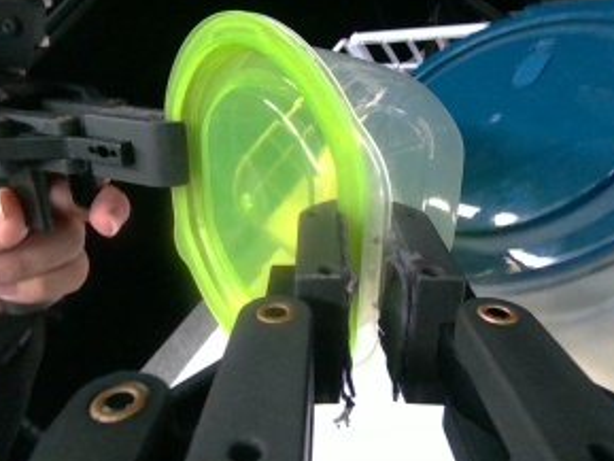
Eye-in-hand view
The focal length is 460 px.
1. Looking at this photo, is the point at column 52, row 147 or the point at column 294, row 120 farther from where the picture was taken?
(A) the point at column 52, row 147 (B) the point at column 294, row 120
(A) the point at column 52, row 147
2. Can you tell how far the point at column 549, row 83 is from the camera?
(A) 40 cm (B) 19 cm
(B) 19 cm
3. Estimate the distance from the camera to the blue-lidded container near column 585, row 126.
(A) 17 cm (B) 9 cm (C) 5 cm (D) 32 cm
(A) 17 cm
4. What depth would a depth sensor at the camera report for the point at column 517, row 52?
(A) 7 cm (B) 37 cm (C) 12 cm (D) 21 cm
(D) 21 cm
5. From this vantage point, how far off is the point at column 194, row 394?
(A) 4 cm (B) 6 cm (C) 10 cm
(B) 6 cm
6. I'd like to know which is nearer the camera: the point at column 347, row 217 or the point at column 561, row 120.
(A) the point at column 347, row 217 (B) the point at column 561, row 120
(A) the point at column 347, row 217
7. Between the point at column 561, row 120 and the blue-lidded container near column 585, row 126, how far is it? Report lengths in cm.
1 cm
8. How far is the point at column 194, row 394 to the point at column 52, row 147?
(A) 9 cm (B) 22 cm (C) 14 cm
(C) 14 cm
